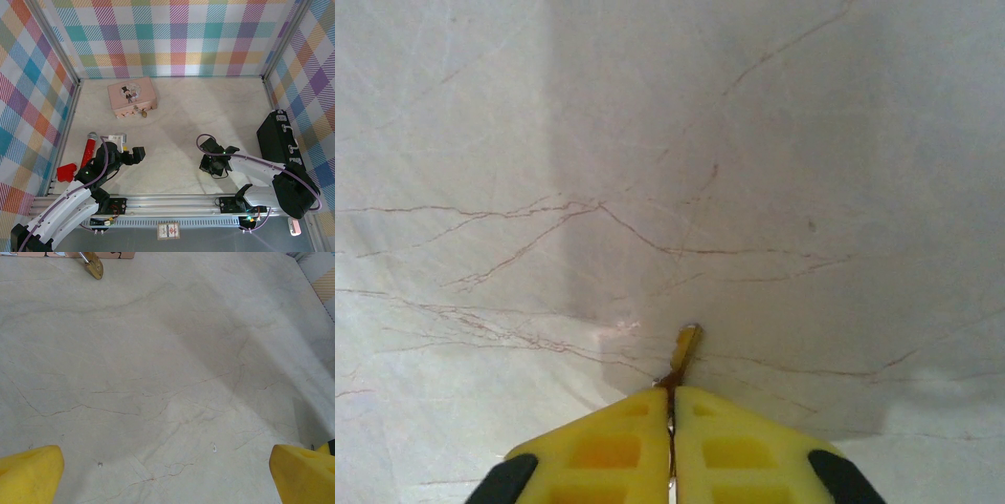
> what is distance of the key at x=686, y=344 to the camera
It's 8.8 cm away.
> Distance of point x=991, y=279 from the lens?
Maybe 6.9 cm.
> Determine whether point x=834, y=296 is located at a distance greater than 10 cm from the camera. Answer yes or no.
No.
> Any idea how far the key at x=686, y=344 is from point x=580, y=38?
Roughly 6.2 cm.
